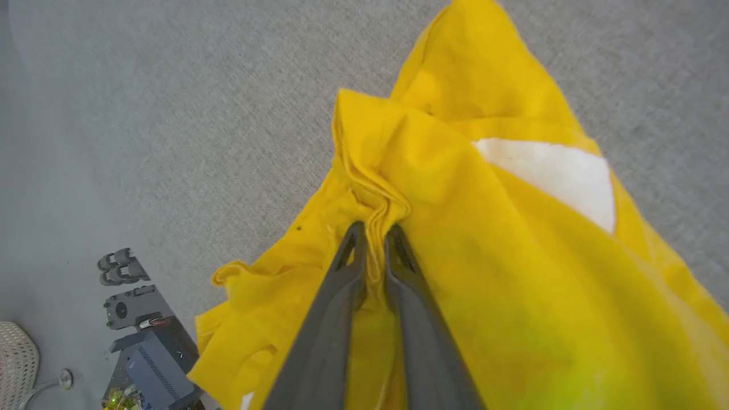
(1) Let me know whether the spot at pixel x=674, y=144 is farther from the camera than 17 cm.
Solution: No.
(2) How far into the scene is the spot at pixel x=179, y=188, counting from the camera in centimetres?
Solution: 14.2
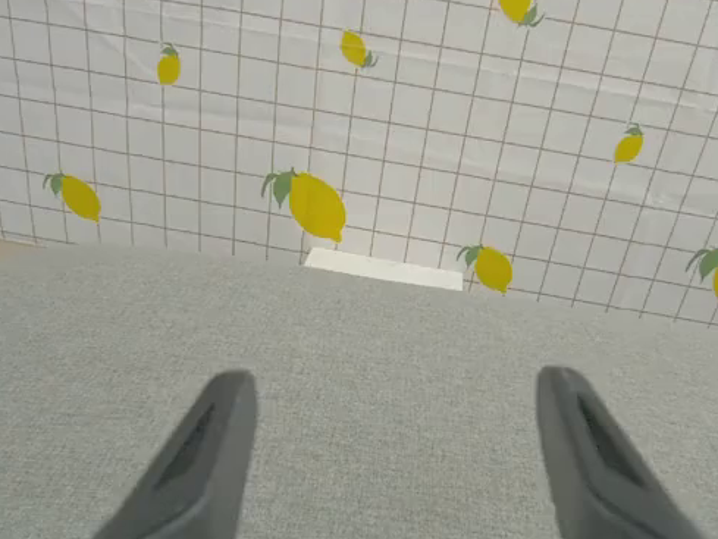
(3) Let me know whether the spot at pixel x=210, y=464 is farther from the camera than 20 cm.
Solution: No.
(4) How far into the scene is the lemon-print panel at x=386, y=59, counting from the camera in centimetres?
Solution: 89.8
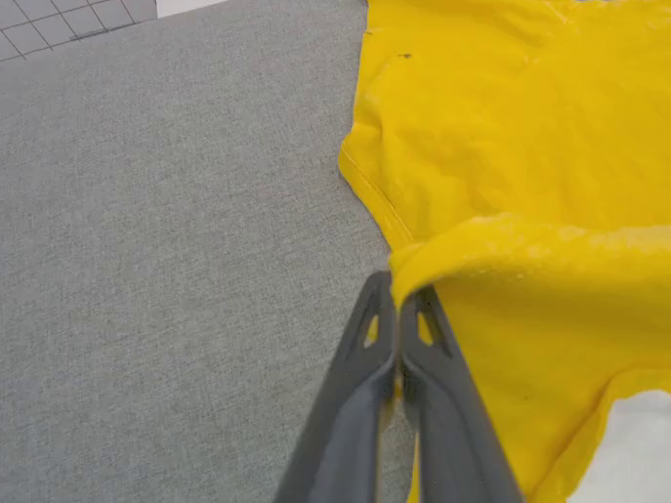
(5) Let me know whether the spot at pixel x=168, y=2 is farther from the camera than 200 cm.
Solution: No.
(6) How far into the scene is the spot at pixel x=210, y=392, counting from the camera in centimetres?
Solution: 21.3
